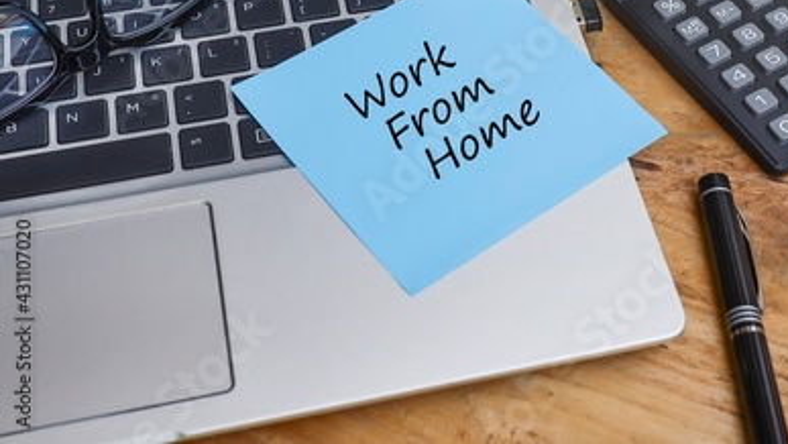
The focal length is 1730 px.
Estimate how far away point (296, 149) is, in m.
0.555
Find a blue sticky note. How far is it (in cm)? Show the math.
Position in the image: (446, 123)
Opposite edges: (271, 135), (638, 106)
Apparent span = √((638 - 271)² + (135 - 106)²) = 368 px
Actual span ≈ 12.1 cm
Depth = focal length × actual span / apparent span = 1730 × 12.1 / 368 = 56.9 cm
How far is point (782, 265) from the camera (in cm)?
55.3
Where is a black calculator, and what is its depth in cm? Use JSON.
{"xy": [746, 25], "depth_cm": 58.5}
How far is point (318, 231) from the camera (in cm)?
53.9
